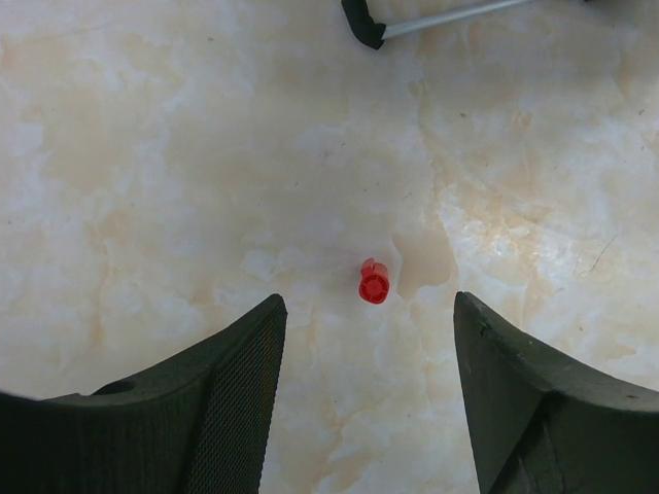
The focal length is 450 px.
Q: If I'm looking through this camera, how far away is pixel <13, 203>?
A: 23.6cm
Q: Of pixel <645, 467> and pixel <503, 53>, which lies nearer to the camera?
A: Pixel <645, 467>
Q: Is pixel <328, 26> more remote from the camera than pixel <518, 458>? Yes or no?
A: Yes
